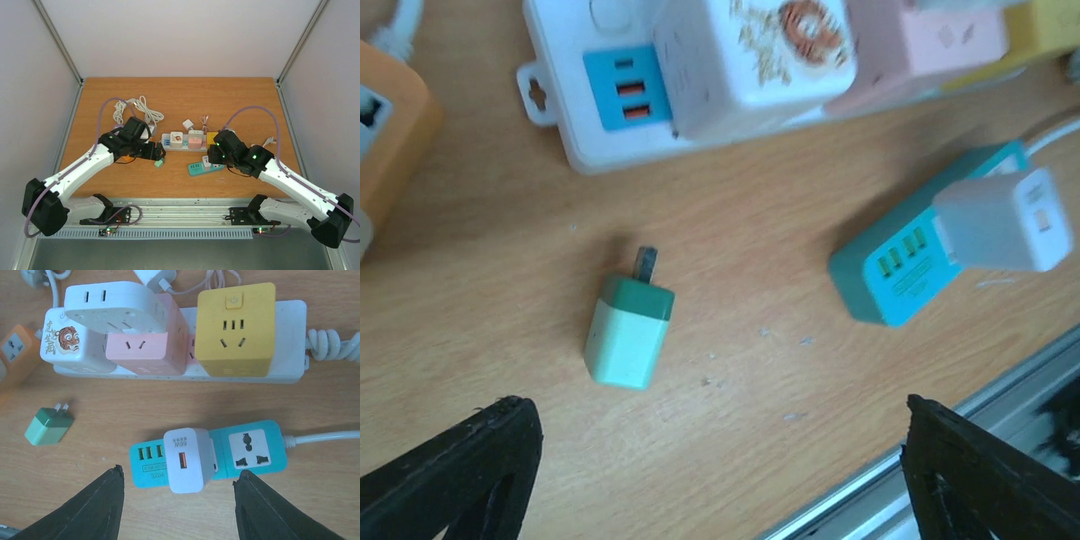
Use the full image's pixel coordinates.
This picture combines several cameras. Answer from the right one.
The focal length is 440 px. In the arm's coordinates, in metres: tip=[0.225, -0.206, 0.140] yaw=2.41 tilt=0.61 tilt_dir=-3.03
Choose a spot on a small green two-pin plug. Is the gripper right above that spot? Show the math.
Small green two-pin plug: at (630, 332)
Going straight down, the gripper lands at: (624, 346)
Error right in the picture ~ 0.002 m
Error up in the picture ~ 0.006 m
Picture right, in the arm's axes = (cos(yaw), sin(yaw)) = (cos(2.41), sin(2.41)) = (-0.744, 0.668)
Picture up, in the arm's axes = (-sin(yaw), cos(yaw)) = (-0.668, -0.744)
Move = error right * picture right + error up * picture up = 0.002 * (-0.744, 0.668) + 0.006 * (-0.668, -0.744) = (-0.005, -0.003) m
Goal = tip + move = (0.225, -0.206) + (-0.005, -0.003) = (0.220, -0.209) m
Length of the move = sqrt((-0.005)**2 + (-0.003)**2) = 0.006 m
Lined up (within 0.02 m)? 0.006 < 0.02, so yes
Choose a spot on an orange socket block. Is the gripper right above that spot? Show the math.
Orange socket block: at (384, 133)
Going straight down, the gripper lands at: (624, 346)
Error right in the picture ~ -0.085 m
Error up in the picture ~ 0.080 m
Picture right, in the arm's axes = (cos(yaw), sin(yaw)) = (cos(2.41), sin(2.41)) = (-0.744, 0.668)
Picture up, in the arm's axes = (-sin(yaw), cos(yaw)) = (-0.668, -0.744)
Move = error right * picture right + error up * picture up = -0.085 * (-0.744, 0.668) + 0.080 * (-0.668, -0.744) = (0.010, -0.116) m
Goal = tip + move = (0.225, -0.206) + (0.010, -0.116) = (0.235, -0.322) m
Length of the move = sqrt(0.010**2 + (-0.116)**2) = 0.116 m
Lined up (within 0.02 m)? 0.116 >= 0.02, so no
